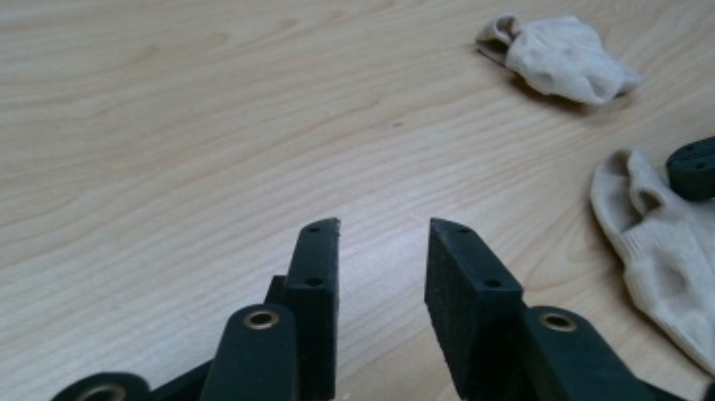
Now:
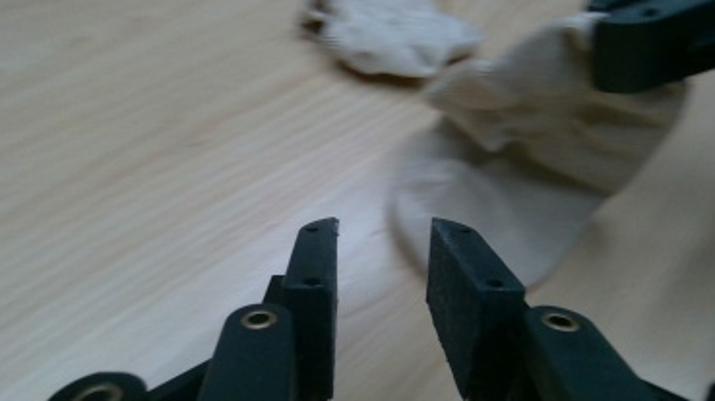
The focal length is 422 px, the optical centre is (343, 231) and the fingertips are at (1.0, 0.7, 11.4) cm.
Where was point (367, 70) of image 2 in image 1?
[545, 90]
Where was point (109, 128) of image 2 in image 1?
[322, 99]
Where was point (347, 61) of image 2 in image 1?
[529, 78]
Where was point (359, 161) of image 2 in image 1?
[535, 166]
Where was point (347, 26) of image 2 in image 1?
[529, 48]
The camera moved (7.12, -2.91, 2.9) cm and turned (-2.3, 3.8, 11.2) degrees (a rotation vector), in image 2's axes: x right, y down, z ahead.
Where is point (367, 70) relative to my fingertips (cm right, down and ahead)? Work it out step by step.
In image 1: (545, 90)
Lens distortion: small
With the camera's turn undone = (545, 90) rotated by (2.3, -3.8, -11.2) degrees = (483, 41)
Disparity in x = 483 - 367 = 116 px
Pixels from centre = 483 - 343 = 140 px
Depth = (focal length × move right - pixels from centre × move ahead) / disparity = (422 × 7.12 - 140 × 2.9) / 116 = (3004.64 - 406) / 116 = 2598.64 / 116 = 22.4 cm
Right of the camera = (x - centre x) × depth / focal length = (367 - 343) × 22.4 / 422 = 1.3 cm
Down from the camera = (y - centre y) × depth / focal length = (70 - 231) × 22.4 / 422 = -8.5 cm
Offset = (right, down, depth) - fingertips = (1.3, -8.5, 22.4) - (1.0, 0.7, 11.4) = (0.3, -9.2, 11.0) cm
Between the fingers? no
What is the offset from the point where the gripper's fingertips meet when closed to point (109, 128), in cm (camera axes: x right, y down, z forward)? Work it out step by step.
In image 1: (322, 99)
Lens distortion: small
With the camera's turn undone = (322, 99) rotated by (2.3, -3.8, -11.2) degrees = (266, 89)
Disparity in x = 266 - 109 = 157 px
Pixels from centre = 266 - 343 = -77 px
Depth = (focal length × move right - pixels from centre × move ahead) / disparity = (422 × 7.12 - (-77) × 2.9) / 157 = (3004.64 - (-223.3)) / 157 = 3227.94 / 157 = 20.6 cm
Right of the camera = (x - centre x) × depth / focal length = (109 - 343) × 20.6 / 422 = -11.4 cm
Down from the camera = (y - centre y) × depth / focal length = (128 - 231) × 20.6 / 422 = -5.0 cm
Offset = (right, down, depth) - fingertips = (-11.4, -5.0, 20.6) - (1.0, 0.7, 11.4) = (-12.4, -5.7, 9.2) cm
Between the fingers? no
